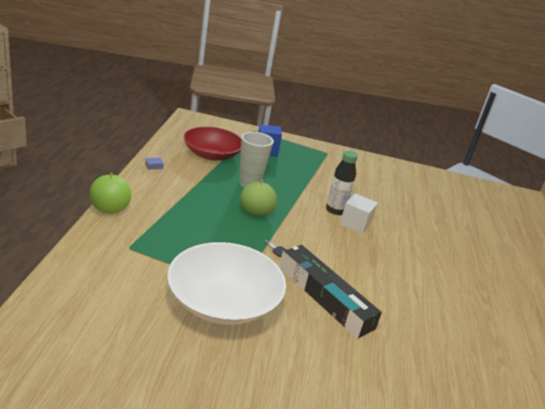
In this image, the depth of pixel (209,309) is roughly 854mm.
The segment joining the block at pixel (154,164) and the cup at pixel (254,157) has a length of 214mm.
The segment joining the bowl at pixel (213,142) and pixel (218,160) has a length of 92mm.
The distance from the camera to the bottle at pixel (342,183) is 1126mm.
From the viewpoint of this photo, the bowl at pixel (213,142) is 1331mm away.
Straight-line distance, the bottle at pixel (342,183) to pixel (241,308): 377mm.
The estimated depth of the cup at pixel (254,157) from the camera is 1145mm.
